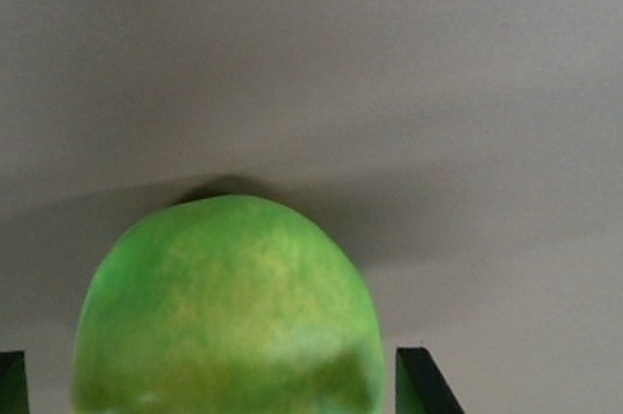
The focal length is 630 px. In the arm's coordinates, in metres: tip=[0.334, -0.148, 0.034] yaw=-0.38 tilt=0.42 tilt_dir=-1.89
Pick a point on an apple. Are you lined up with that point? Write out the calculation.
Apple: at (228, 372)
Spot straight below the gripper: (211, 361)
Error right in the image: about 0.005 m
Error up in the image: about 0.022 m
Image right, in the arm's axes = (cos(yaw), sin(yaw)) = (cos(-0.38), sin(-0.38)) = (0.929, -0.371)
Image up, in the arm's axes = (-sin(yaw), cos(yaw)) = (0.371, 0.929)
Move = error right * image right + error up * image up = 0.005 * (0.929, -0.371) + 0.022 * (0.371, 0.929) = (0.013, 0.019) m
Goal = tip + move = (0.334, -0.148) + (0.013, 0.019) = (0.347, -0.129) m
Length of the move = sqrt(0.013^2 + 0.019^2) = 0.023 m
Lined up (within 0.02 m)? 0.023 >= 0.02, so no
